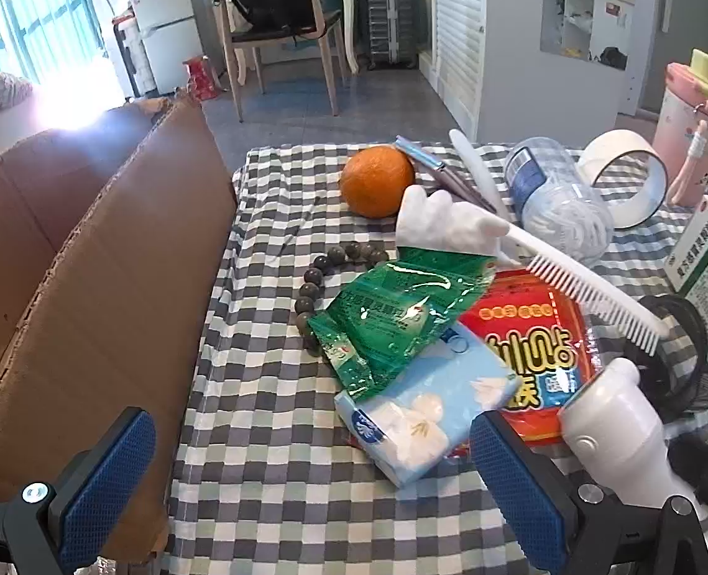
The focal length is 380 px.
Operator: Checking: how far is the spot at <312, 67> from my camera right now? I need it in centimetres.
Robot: 216.6 centimetres
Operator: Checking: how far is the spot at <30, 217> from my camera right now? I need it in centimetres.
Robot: 28.7 centimetres
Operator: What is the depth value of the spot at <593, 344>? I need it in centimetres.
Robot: 18.9 centimetres
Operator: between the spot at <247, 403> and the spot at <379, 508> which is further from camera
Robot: the spot at <247, 403>
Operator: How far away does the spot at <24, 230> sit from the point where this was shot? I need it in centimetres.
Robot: 28.2 centimetres
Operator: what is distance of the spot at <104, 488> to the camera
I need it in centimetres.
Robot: 6.4 centimetres
